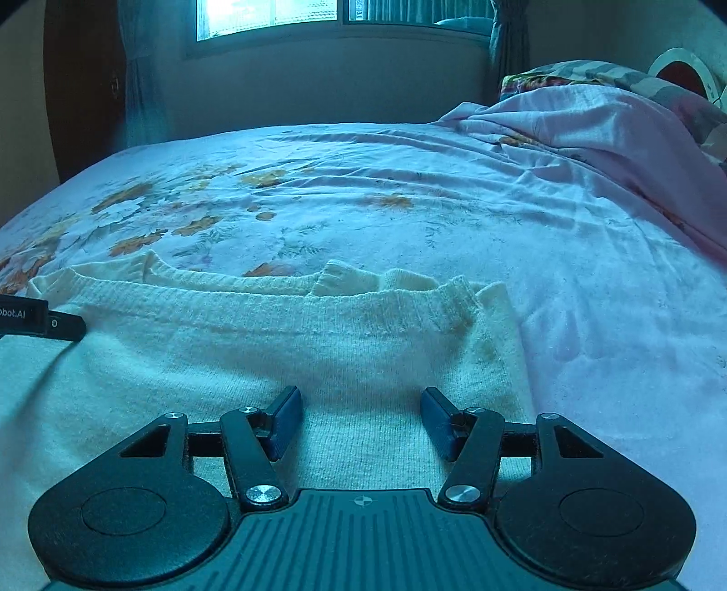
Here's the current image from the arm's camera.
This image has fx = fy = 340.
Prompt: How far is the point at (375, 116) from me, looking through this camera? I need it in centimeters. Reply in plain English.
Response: The distance between the camera and the point at (375, 116) comes out to 143.7 cm.

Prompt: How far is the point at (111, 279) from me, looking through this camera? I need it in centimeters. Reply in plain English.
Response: The distance between the camera and the point at (111, 279) comes out to 22.7 cm.

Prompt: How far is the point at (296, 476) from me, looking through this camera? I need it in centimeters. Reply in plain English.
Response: The distance between the camera and the point at (296, 476) comes out to 11.6 cm.

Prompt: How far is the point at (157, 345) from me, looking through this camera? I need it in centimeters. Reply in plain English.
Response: The distance between the camera and the point at (157, 345) comes out to 17.7 cm.

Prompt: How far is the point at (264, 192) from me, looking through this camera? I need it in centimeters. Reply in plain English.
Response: The distance between the camera and the point at (264, 192) comes out to 37.5 cm.

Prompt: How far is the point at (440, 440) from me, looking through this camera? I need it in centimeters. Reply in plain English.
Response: The distance between the camera and the point at (440, 440) comes out to 10.6 cm.

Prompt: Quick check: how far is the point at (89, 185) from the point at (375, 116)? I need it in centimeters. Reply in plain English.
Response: The estimated distance from the point at (375, 116) to the point at (89, 185) is 129.1 cm.

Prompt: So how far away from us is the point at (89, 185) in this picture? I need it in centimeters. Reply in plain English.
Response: The point at (89, 185) lies at roughly 58.2 cm from the camera.

